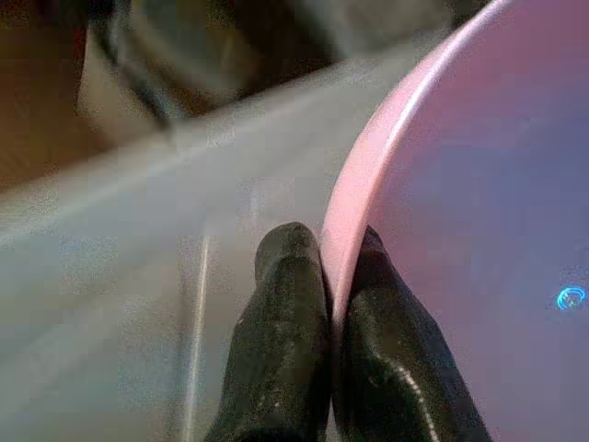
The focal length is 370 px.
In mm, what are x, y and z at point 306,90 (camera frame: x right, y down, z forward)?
(6, -66, 193)

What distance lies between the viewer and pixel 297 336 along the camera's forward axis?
5.8 cm

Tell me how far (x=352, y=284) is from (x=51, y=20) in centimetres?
116.4

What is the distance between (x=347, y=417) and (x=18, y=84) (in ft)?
3.45

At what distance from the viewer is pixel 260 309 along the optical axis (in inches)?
2.49

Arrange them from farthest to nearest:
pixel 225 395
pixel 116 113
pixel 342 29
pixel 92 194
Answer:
pixel 116 113 > pixel 342 29 > pixel 92 194 > pixel 225 395

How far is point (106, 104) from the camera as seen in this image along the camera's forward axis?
835 millimetres

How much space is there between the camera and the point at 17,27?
0.87 metres

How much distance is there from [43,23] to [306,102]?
41.08 inches

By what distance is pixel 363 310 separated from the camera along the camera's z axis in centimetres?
6.4

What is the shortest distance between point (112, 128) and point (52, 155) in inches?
5.50

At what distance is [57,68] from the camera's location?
89.3 centimetres

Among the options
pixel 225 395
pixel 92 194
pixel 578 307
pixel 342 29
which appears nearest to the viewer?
pixel 225 395

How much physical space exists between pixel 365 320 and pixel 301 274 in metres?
0.01

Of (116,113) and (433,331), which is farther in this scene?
(116,113)

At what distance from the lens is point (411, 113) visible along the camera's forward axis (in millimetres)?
65

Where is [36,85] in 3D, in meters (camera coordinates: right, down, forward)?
(-0.599, -0.304, 0.852)

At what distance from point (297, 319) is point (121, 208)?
0.07 m

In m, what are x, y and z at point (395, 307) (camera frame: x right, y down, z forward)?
(0.017, 0.015, 0.063)

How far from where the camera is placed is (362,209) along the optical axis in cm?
6.8

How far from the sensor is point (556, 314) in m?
0.14

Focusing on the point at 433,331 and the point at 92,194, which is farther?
the point at 92,194

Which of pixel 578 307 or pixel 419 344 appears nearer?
pixel 419 344
